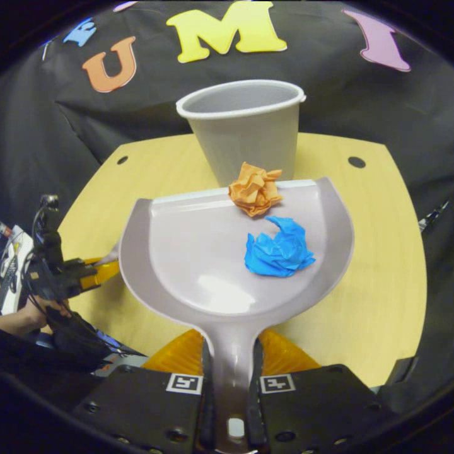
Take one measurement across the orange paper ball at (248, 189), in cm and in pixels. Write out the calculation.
Real size ≈ 4.9 cm
Edges: (228, 185), (281, 197)
Size in the image = √((281 − 228)² + (197 − 185)²) = 54 px
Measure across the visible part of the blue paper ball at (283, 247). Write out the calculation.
Real size ≈ 5.0 cm
Edges: (246, 244), (308, 249)
Size in the image = √((308 − 246)² + (249 − 244)²) = 62 px
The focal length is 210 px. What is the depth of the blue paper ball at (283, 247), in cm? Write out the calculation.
Distance from the camera = focal length × real size / size in the image = 210 × 5.0 / 62 = 16.9 cm
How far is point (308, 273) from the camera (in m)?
0.156
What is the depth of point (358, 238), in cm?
33.9
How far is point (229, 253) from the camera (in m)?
0.175
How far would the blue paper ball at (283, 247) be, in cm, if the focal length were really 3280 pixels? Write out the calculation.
Distance from the camera = focal length × real size / size in the image = 3280 × 5.0 / 62 = 264.5 cm
